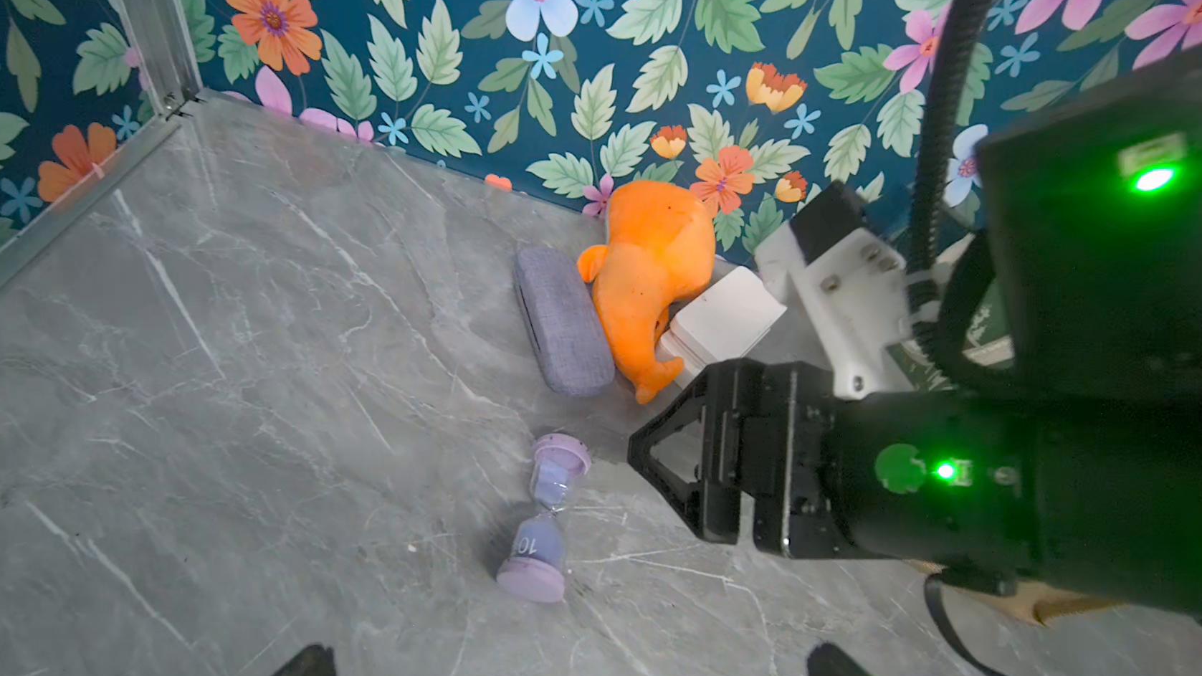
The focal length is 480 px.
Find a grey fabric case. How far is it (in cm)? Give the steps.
Position in the image: (570, 349)
Edges: (528, 332), (594, 310)
Span in the image = sqrt((594 - 528)^2 + (332 - 310)^2) = 70 px
Physical span: about 6.2 cm
Depth = focal length * physical span / span in the image = 480 * 6.2 / 70 = 42.5 cm
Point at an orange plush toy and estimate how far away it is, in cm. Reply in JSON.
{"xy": [652, 265], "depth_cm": 44.2}
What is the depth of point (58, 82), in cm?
39.9
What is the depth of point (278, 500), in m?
0.305
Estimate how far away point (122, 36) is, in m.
0.440
